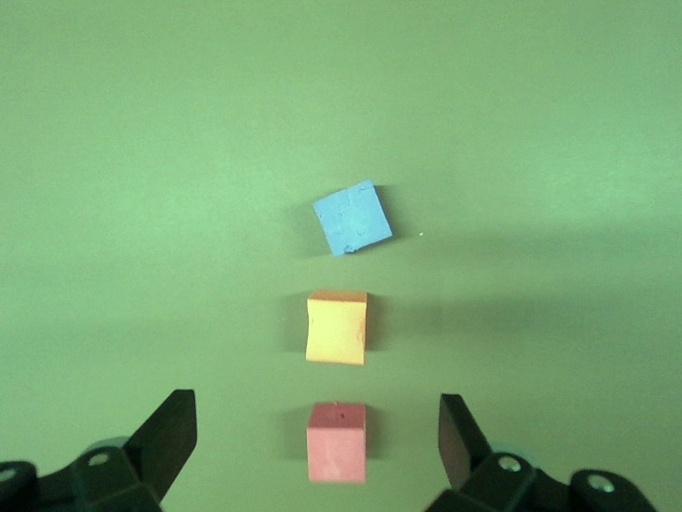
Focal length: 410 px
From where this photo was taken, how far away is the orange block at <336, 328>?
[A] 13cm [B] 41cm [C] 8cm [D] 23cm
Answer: B
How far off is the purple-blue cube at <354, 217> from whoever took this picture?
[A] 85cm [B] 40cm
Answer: B
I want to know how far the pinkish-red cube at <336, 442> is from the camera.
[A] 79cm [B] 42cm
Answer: B
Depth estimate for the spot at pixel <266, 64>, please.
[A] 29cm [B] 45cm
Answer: B
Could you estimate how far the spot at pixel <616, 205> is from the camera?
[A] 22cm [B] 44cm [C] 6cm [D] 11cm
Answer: B
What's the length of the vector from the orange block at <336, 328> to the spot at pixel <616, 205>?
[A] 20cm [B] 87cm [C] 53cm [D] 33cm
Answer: D
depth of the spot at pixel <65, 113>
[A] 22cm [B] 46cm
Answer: B
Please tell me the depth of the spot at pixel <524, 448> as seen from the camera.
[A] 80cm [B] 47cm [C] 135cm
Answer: B
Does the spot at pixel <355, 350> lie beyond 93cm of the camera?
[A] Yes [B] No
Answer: B
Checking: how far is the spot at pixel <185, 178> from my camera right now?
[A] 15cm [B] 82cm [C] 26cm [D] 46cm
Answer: D
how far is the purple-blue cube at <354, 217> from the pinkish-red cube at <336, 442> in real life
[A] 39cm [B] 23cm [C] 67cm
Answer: B
